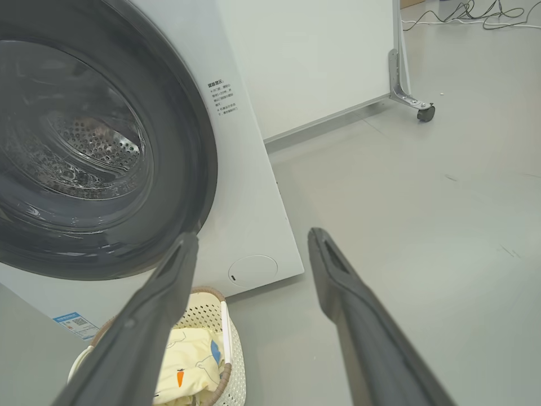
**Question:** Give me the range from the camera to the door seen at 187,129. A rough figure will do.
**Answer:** 14 in

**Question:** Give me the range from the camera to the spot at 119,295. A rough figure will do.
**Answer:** 22 in

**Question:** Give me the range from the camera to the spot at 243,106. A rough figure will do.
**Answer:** 15 in

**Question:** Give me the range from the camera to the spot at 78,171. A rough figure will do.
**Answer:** 17 in

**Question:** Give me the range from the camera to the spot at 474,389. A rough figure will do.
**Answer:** 16 in

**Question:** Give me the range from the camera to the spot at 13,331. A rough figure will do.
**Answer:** 31 in

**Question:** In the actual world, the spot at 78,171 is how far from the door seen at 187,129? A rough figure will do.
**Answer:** 9 in

